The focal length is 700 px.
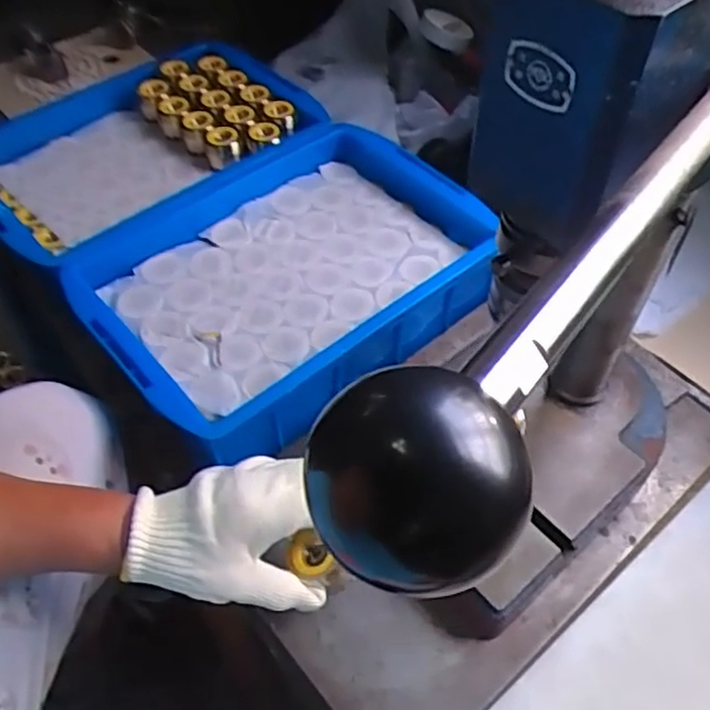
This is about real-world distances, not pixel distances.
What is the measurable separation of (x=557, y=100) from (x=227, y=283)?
17.37 inches

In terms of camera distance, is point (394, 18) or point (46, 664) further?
point (394, 18)

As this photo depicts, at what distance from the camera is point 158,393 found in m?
0.522

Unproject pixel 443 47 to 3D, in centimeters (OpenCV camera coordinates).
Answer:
(10.5, -36.5, 82.9)

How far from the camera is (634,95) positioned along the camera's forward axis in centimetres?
23.2

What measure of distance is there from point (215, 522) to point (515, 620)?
23.6cm

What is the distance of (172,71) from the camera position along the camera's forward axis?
2.621ft

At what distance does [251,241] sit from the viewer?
0.667 metres

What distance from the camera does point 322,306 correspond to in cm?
62.3

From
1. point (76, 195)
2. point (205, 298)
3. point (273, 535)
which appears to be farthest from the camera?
point (76, 195)

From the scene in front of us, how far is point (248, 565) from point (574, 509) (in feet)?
0.775

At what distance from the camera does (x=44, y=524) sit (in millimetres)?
432

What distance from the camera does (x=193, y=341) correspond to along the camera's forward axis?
59.4cm

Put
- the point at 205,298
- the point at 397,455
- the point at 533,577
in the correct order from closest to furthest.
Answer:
1. the point at 397,455
2. the point at 533,577
3. the point at 205,298

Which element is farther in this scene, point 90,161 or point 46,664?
point 90,161

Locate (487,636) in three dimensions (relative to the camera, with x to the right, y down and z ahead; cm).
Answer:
(9.6, 20.3, 50.3)

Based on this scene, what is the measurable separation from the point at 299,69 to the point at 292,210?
33.2 centimetres

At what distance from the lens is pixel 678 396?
62.5 centimetres

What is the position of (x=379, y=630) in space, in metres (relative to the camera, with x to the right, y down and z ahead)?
(0.018, 0.201, 0.507)

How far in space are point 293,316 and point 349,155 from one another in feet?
0.689

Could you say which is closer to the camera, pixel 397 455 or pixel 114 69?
pixel 397 455

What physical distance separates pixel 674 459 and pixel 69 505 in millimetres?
478

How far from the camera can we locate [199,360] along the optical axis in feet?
1.902
